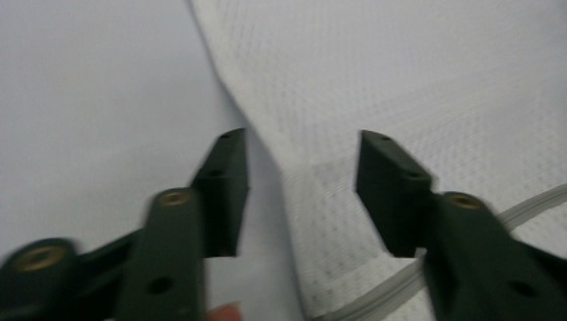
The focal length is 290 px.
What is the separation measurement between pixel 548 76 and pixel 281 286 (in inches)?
10.50

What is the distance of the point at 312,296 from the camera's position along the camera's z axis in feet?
0.412

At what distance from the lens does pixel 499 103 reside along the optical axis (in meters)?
0.204

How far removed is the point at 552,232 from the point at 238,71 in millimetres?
205

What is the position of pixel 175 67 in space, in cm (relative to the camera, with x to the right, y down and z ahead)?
(-5.8, -5.0, 15.5)

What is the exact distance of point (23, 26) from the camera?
14.2 cm

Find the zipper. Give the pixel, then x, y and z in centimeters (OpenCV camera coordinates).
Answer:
(528, 203), at (14.7, 2.6, 17.3)

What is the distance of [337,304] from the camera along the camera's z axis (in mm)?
127

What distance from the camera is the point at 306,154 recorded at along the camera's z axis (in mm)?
153

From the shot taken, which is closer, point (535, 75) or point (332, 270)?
point (332, 270)

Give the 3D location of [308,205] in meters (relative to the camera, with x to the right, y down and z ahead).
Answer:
(0.012, 0.022, 0.142)

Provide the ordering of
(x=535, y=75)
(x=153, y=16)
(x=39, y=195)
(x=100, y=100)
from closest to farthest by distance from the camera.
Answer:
1. (x=39, y=195)
2. (x=100, y=100)
3. (x=153, y=16)
4. (x=535, y=75)

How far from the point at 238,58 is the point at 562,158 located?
22.6cm

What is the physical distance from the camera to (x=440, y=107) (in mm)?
190

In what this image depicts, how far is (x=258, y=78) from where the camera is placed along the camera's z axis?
0.165 meters

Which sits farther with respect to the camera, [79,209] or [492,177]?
[492,177]

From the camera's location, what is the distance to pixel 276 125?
0.156 metres
